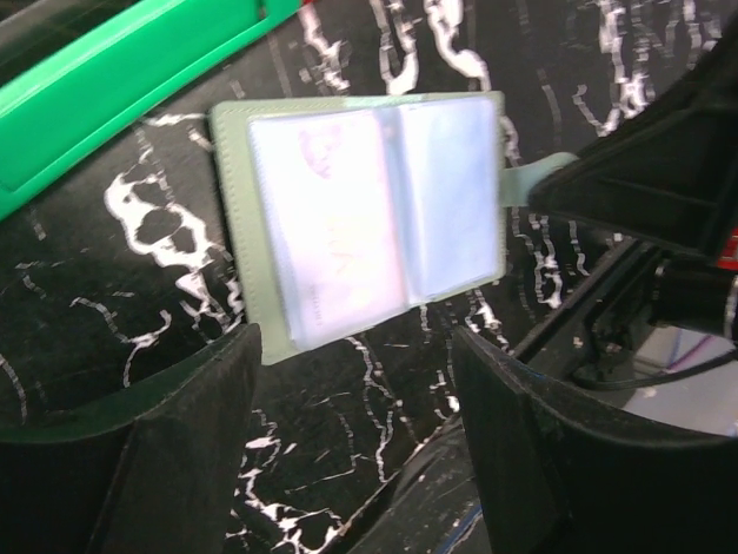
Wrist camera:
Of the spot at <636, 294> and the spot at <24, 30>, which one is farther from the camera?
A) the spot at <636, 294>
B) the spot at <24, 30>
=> A
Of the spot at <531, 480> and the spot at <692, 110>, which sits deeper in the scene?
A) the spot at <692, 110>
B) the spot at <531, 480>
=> A
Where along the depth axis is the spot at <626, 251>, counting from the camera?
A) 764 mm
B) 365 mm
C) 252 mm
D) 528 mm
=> B
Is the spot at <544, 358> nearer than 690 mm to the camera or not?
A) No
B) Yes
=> B
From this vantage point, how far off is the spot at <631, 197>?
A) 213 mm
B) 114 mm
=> A
